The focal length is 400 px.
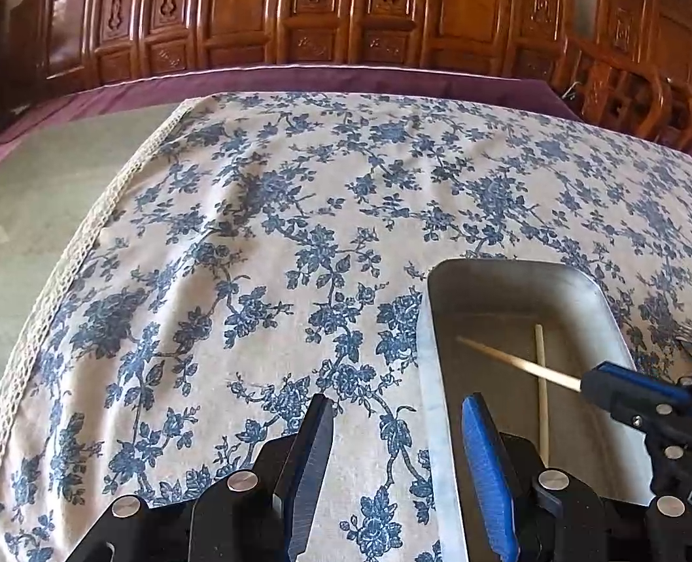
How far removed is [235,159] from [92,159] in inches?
9.36

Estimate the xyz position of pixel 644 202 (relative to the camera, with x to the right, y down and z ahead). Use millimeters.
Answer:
(389, -112, 418)

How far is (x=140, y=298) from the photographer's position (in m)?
0.290

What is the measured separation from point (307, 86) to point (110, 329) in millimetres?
846

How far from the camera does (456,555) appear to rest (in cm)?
13.3

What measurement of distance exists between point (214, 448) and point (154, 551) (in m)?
0.155

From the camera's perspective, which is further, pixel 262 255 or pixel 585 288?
pixel 262 255

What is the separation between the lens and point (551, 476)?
74mm

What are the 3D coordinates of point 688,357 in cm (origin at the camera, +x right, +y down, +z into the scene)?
(29.1, 6.2, 24.8)

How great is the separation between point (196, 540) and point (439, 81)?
113.9cm

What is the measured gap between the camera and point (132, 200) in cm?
38.5

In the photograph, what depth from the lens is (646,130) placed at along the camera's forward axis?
2.149 ft

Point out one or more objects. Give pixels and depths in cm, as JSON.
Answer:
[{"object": "held chopstick", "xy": [518, 363], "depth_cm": 23.5}, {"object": "tray", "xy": [503, 297], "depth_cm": 26.4}, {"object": "loose chopstick", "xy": [543, 415], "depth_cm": 22.1}]

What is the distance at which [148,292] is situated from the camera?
295mm

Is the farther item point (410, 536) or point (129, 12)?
point (129, 12)

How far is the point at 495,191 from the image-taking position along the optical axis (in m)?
0.399

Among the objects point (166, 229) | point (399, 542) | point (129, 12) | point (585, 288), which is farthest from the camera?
point (129, 12)

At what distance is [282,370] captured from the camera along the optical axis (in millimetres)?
249
